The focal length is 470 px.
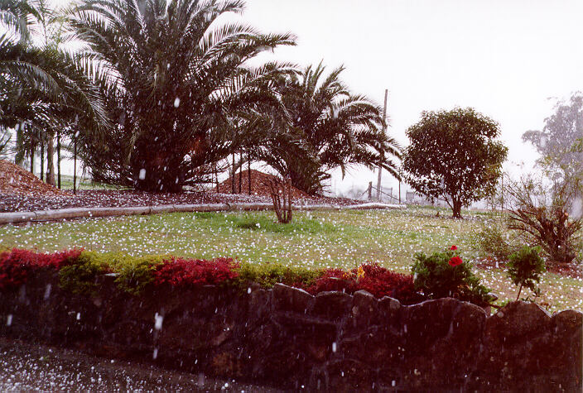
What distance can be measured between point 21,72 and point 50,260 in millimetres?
4867

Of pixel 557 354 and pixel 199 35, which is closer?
pixel 557 354

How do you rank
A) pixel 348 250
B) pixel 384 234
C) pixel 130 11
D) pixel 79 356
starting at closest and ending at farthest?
1. pixel 79 356
2. pixel 348 250
3. pixel 384 234
4. pixel 130 11

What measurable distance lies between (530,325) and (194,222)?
18.8ft

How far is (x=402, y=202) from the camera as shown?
66.0 feet

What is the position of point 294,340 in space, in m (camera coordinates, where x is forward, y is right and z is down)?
(3.15, 0.02, 0.97)

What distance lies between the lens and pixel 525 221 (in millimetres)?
6203

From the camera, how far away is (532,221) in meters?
6.22

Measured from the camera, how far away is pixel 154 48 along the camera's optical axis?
32.3 feet

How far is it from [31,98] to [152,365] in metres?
7.34

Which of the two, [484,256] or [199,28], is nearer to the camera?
[484,256]

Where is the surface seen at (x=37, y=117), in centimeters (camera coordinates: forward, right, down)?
(995, -542, -168)

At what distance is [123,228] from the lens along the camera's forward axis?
6.84m

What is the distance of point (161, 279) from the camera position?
11.7 ft

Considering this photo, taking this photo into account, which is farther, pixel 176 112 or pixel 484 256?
pixel 176 112

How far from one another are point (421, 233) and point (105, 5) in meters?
7.93

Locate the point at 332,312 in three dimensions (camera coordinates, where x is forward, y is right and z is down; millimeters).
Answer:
(3107, 273, 773)

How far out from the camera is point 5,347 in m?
3.76

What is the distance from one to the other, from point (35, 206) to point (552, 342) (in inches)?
301

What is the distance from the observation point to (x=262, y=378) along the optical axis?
316cm

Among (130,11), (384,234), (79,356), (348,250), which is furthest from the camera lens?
(130,11)

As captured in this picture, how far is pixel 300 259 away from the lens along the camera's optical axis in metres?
5.59

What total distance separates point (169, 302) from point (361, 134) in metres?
12.3
